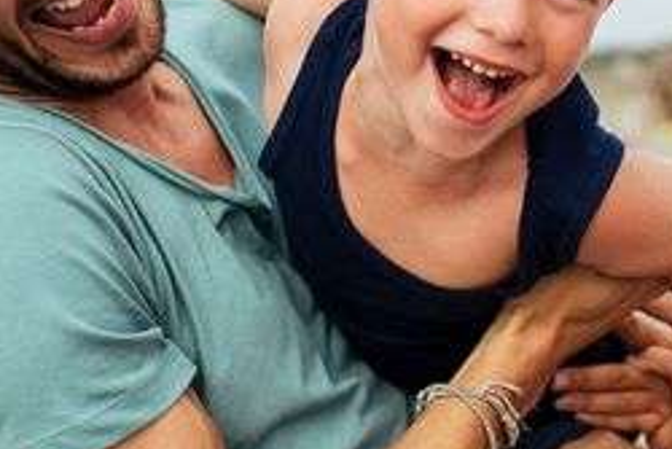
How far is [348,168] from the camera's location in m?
2.54

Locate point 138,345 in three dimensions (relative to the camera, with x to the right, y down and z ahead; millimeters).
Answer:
(-248, 151, 2168)

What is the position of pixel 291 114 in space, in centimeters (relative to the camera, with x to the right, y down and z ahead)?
(-7, -17, 257)

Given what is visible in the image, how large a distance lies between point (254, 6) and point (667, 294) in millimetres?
971

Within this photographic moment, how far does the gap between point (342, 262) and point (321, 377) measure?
0.17 metres

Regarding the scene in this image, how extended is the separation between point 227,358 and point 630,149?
0.70 meters

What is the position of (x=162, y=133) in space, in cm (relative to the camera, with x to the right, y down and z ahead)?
(-26, -14, 252)

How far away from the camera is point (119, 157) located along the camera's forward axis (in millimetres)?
2348

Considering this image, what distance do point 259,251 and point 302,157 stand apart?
16cm

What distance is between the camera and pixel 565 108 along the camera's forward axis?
2493 millimetres

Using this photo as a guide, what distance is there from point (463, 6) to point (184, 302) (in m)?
0.55

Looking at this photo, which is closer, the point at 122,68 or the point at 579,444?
the point at 122,68

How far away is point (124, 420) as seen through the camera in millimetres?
2124

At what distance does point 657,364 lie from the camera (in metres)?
2.99

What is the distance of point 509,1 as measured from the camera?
7.36 feet

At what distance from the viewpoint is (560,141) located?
2.49 m

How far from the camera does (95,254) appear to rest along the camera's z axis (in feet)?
7.09

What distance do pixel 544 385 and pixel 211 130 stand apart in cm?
65

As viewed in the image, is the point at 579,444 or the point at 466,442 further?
the point at 579,444

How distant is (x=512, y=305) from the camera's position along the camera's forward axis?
102 inches
